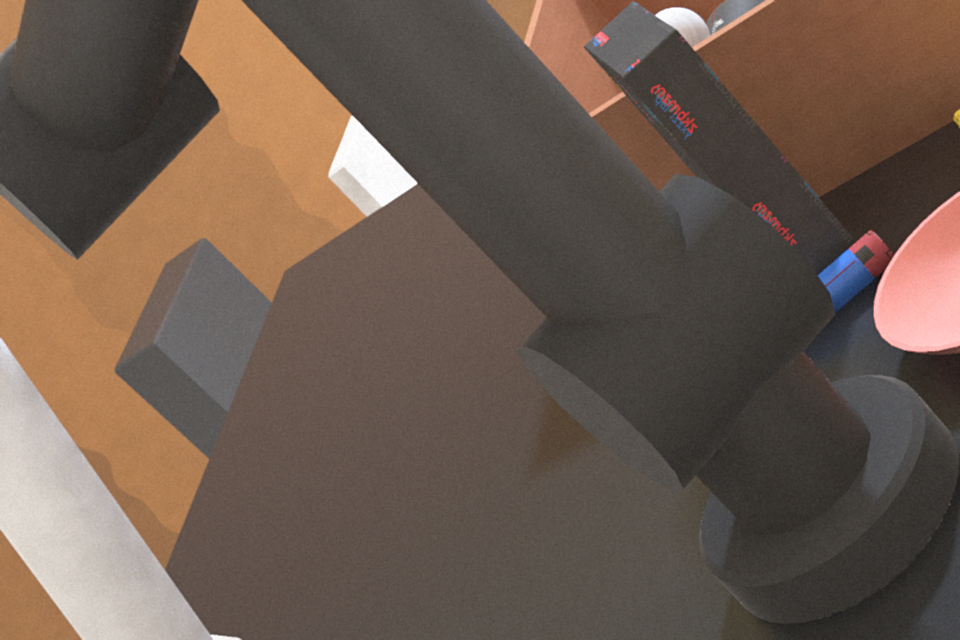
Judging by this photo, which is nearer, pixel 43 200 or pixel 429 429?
pixel 43 200

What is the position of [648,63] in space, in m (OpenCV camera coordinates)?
(0.086, -0.131, 1.020)

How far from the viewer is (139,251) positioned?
11.606 ft

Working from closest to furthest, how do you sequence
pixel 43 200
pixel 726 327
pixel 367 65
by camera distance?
pixel 367 65
pixel 726 327
pixel 43 200

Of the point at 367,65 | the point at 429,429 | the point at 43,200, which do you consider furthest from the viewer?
the point at 429,429

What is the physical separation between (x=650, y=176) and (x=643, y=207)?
0.354m

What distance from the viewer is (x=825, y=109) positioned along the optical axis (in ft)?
3.717

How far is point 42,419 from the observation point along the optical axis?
86.4 centimetres

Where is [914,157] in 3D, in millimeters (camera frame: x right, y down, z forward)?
(245, -92, 1125)

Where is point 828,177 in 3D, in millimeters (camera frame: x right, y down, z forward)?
(203, -83, 1160)

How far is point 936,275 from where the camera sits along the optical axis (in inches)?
39.47

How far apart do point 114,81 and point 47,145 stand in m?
0.065

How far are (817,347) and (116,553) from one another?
0.389 m

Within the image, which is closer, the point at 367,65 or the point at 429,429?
the point at 367,65

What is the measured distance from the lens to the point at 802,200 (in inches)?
41.83

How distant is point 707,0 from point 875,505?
65.0cm

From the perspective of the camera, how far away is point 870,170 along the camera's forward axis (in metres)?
1.149

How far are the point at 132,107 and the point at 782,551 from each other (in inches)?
14.04

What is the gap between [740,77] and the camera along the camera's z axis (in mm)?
1129

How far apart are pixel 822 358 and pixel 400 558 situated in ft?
1.015

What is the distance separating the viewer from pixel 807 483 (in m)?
0.874

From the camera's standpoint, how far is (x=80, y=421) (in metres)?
3.559

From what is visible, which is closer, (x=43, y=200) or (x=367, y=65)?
(x=367, y=65)
